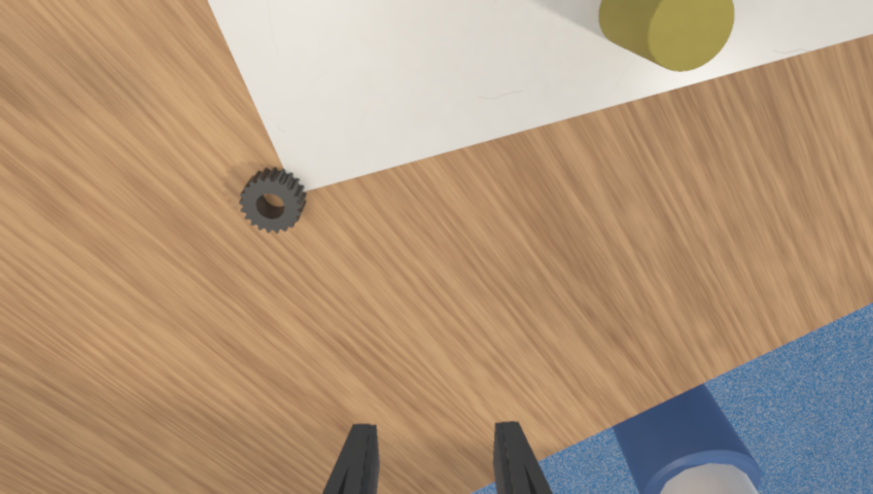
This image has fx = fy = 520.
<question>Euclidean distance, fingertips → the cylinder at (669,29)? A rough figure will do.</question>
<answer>17 centimeters</answer>
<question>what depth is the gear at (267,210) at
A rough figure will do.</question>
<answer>28 centimeters</answer>
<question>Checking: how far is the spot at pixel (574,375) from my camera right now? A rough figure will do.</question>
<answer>36 centimeters</answer>
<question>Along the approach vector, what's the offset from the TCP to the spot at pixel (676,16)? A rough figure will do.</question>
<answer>11 centimeters</answer>
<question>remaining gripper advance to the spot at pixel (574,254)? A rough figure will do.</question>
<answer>18 centimeters</answer>
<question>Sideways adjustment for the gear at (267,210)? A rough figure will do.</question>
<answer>left 9 centimeters</answer>
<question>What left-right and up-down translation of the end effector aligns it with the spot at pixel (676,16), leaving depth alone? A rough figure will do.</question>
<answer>right 9 centimeters, up 9 centimeters</answer>
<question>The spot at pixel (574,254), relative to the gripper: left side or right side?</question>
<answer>right</answer>
